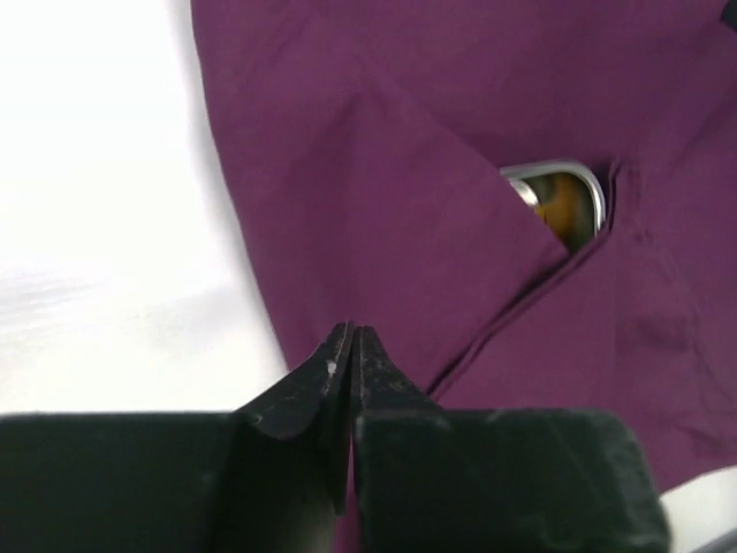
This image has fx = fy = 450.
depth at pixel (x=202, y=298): 23 cm
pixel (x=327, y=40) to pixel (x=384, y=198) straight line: 8 cm
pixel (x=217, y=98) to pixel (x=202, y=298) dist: 10 cm
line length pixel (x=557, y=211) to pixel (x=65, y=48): 25 cm
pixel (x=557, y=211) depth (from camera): 25 cm
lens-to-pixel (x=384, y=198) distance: 23 cm
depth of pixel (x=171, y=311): 23 cm
